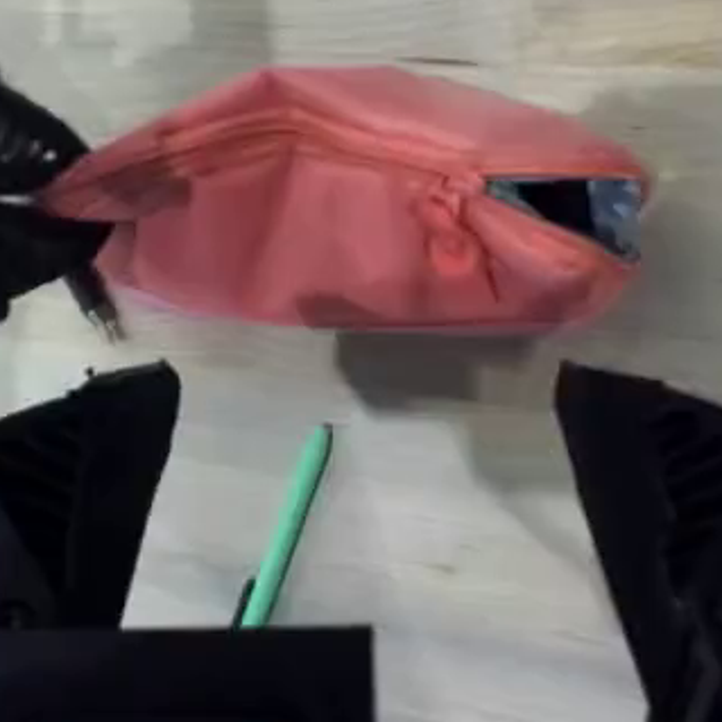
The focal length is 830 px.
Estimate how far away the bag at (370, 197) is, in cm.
28.3
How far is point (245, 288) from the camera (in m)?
0.313
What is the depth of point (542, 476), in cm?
34.1
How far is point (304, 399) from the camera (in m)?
0.365
